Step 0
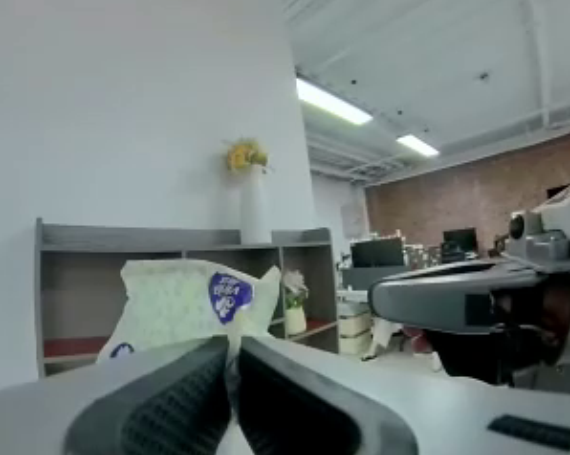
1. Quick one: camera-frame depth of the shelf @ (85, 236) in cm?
56.8 cm
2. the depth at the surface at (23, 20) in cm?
46.5 cm
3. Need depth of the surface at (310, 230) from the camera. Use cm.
108.5 cm
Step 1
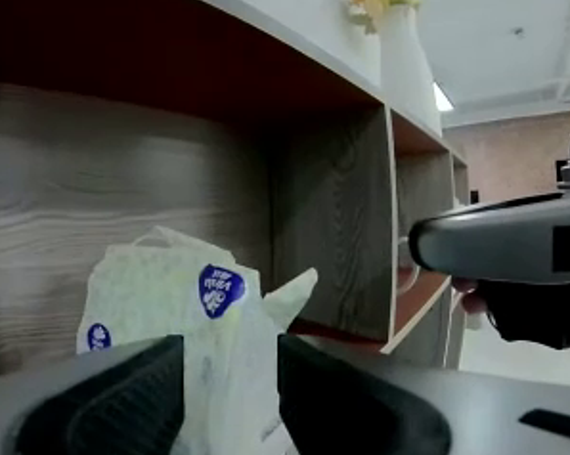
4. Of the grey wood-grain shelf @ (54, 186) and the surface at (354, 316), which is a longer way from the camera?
the surface at (354, 316)
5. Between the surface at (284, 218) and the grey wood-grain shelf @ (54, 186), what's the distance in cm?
21.9 cm
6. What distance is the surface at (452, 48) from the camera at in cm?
276.4 cm
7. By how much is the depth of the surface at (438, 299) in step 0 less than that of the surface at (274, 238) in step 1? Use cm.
14.6 cm
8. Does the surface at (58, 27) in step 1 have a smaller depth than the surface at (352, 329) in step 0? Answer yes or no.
yes
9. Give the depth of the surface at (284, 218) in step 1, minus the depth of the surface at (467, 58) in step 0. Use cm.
-211.1 cm
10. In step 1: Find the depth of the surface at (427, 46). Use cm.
277.7 cm
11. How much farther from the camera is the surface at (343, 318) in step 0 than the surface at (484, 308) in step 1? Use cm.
315.1 cm
